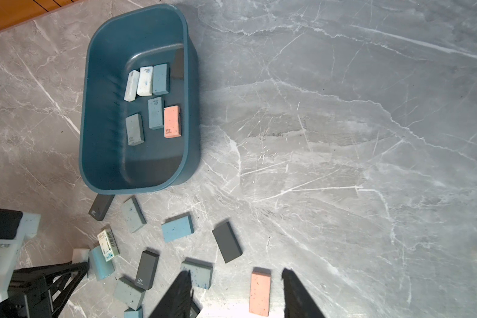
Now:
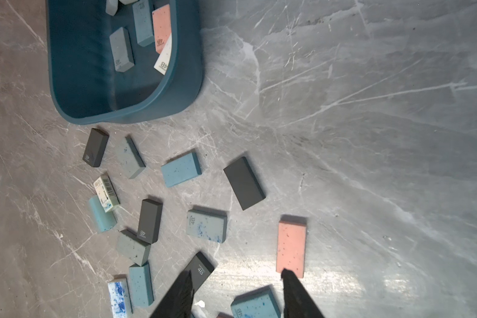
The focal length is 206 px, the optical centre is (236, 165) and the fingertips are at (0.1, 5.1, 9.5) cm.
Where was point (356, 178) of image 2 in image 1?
[303, 242]
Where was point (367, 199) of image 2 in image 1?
[310, 257]
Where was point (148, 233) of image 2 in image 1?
[146, 280]
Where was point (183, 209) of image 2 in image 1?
[176, 260]
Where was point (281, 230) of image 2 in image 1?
[253, 279]
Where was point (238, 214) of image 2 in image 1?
[221, 265]
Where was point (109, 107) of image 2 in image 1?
[120, 173]
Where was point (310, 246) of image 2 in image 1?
[274, 291]
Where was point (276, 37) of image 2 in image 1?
[252, 140]
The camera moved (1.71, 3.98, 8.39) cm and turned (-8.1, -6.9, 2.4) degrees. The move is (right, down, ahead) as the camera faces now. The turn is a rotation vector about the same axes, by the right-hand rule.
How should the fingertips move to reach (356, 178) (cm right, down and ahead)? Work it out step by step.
Match in image 1: (303, 242)
Lens distortion: small, but non-square pixels can throw off triangulation
Estimated depth ≈ 17.8 cm
Right of the camera = (x - centre x) * depth / focal length = (356 - 236) * 17.8 / 206 = 10.4 cm
Down from the camera = (y - centre y) * depth / focal length = (178 - 165) * 17.8 / 206 = 1.1 cm
From the fingertips = (right, down, depth) - fingertips = (10.4, 1.1, 17.8) - (0.1, 5.1, 9.5) = (10.3, -4.0, 8.3) cm
Is that point where the fingertips would close? no
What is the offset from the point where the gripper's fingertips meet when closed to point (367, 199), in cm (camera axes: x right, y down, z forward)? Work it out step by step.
Match in image 1: (310, 257)
Lens distortion: small
Without the rotation = (310, 257) rotated by (8.1, 6.9, -2.4) degrees = (338, 224)
Disparity in x = 338 - 367 = -29 px
Pixels from centre = 338 - 236 = 102 px
Depth = (focal length * move right - pixels from centre * move ahead) / disparity = (206 * 1.71 - 102 * 8.39) / (-29) = (352.26 - 855.78) / (-29) = -503.52 / (-29) = 17.4 cm
Right of the camera ≈ 11.0 cm
Down from the camera ≈ 2.7 cm
From the fingertips = (right, down, depth) - fingertips = (11.0, 2.7, 17.4) - (0.1, 5.1, 9.5) = (10.9, -2.4, 7.9) cm
Is that point where the fingertips would close? no
